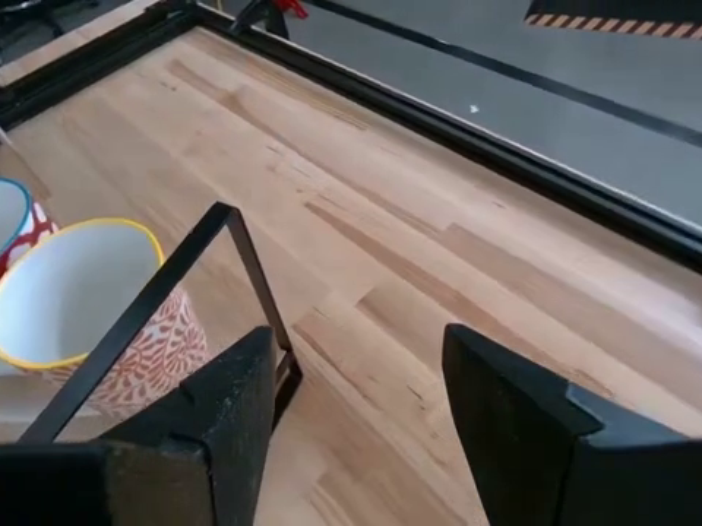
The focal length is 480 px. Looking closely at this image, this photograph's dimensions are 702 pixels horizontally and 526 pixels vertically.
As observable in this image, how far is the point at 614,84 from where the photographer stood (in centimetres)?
188.4

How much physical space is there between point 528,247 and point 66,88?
2.002ft

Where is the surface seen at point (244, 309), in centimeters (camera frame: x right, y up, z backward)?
(-8.0, -3.4, -35.1)

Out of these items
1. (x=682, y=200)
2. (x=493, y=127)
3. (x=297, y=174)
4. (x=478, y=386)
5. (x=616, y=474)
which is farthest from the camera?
(x=493, y=127)

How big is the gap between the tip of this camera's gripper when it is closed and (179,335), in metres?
0.155

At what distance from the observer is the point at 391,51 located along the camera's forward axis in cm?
222.2

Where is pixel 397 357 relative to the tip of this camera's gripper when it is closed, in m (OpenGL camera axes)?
(0.029, -0.048, -0.233)

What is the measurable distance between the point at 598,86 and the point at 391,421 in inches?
78.08

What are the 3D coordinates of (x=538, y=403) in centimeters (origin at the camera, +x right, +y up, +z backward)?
(2.7, -2.1, -7.1)

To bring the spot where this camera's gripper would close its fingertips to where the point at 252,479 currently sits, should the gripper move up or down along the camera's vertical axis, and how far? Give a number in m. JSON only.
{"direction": "down", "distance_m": 0.018}

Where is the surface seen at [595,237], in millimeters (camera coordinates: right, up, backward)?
(192, 20, -389)

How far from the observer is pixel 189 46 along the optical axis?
0.654 metres

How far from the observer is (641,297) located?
0.353m

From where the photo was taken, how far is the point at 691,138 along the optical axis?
1.671m

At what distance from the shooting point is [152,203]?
1.534 feet

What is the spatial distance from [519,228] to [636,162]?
1497 mm

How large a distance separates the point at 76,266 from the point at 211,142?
1.054ft

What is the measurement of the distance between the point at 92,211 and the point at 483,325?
392 millimetres

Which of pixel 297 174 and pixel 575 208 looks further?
pixel 297 174

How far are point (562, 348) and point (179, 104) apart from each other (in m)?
0.496

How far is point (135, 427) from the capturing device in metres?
0.059

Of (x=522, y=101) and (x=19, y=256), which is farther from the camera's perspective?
(x=522, y=101)

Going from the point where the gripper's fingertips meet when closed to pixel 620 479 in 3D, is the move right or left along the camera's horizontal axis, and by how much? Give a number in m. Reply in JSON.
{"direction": "right", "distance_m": 0.028}

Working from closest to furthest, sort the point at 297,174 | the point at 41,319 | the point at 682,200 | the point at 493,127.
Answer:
the point at 41,319, the point at 297,174, the point at 682,200, the point at 493,127

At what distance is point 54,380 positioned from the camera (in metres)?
0.197

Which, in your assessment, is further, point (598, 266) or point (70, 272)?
point (598, 266)

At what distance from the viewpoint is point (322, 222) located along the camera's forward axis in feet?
1.401
